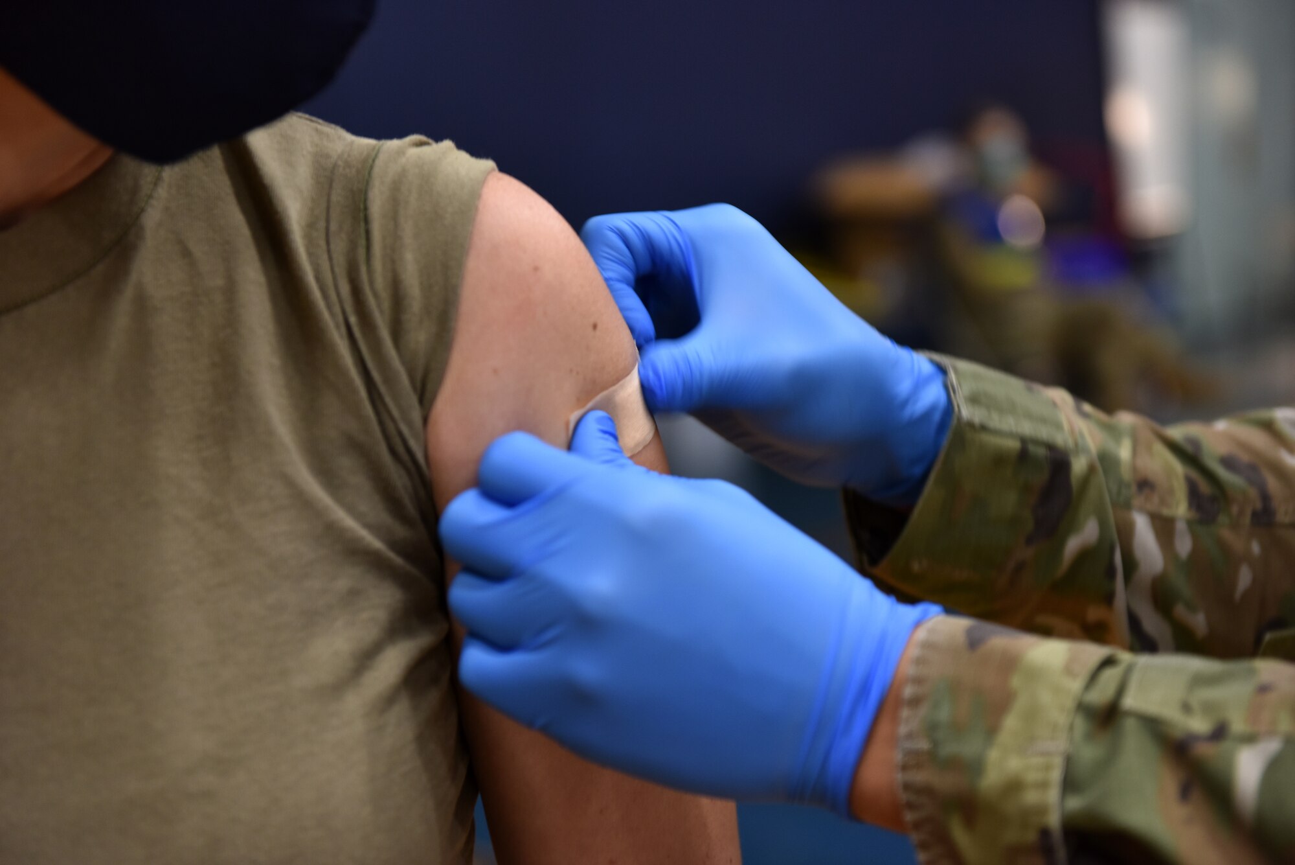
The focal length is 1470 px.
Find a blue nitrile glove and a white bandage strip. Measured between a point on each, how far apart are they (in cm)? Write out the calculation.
Blue nitrile glove: pixel (665, 622), depth: about 47.0 cm
White bandage strip: pixel (623, 413), depth: about 52.1 cm
Gap in the image plane: about 6.9 cm
Depth gap = 52.1 - 47.0 = 5.1 cm
Total distance = sqrt(gap in the image plane^2 + depth gap^2) = sqrt(6.9^2 + 5.1^2) = 8.6 cm
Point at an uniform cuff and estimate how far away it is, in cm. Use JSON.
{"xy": [981, 499], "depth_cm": 60.4}
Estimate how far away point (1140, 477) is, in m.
0.619
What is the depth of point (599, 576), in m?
0.470
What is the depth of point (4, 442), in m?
0.437
